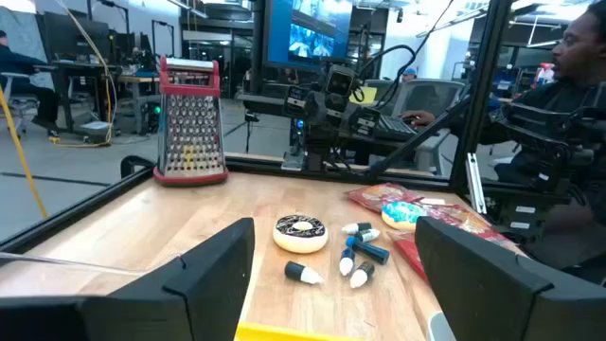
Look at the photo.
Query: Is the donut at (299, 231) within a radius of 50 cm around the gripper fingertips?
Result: Yes
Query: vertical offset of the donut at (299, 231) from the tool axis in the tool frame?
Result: Down 17.8 cm
